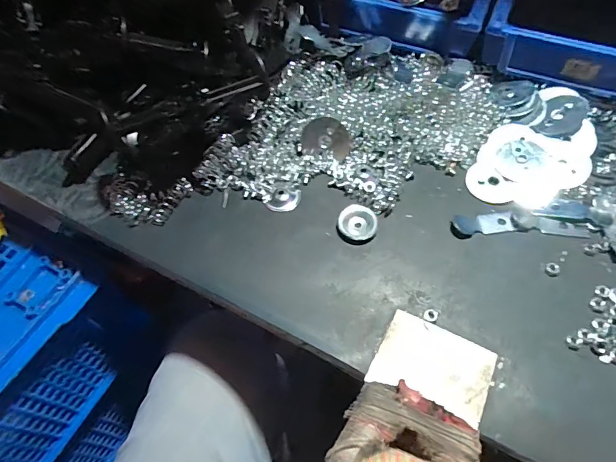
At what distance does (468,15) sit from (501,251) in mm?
231

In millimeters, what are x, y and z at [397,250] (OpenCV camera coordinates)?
(74, 16, 345)

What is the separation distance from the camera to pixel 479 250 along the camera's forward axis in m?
0.344

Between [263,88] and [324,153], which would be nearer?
[263,88]

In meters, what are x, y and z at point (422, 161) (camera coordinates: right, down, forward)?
(0.109, -0.066, 0.395)

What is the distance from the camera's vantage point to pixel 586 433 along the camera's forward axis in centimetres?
26.7

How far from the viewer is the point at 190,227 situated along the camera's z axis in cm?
37.2

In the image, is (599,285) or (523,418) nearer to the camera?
(523,418)

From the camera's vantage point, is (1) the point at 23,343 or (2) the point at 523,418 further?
(1) the point at 23,343

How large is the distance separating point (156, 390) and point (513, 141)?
41.8 centimetres

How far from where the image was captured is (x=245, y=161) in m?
0.396

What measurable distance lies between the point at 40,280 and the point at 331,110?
0.351 meters

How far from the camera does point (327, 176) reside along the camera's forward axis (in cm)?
39.1

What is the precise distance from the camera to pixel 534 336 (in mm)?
300

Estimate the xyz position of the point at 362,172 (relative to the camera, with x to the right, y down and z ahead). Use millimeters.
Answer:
(51, -55, 392)

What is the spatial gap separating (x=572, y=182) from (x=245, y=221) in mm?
291

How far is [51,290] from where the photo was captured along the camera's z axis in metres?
0.426

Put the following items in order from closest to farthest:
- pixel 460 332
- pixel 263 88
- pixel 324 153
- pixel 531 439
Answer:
pixel 531 439 → pixel 460 332 → pixel 263 88 → pixel 324 153

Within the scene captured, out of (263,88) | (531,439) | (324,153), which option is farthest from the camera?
(324,153)

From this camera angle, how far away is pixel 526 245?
34.5cm

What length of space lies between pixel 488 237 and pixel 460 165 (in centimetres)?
8.1

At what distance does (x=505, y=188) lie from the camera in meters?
0.374

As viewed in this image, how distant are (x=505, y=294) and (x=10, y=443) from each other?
19.72 inches
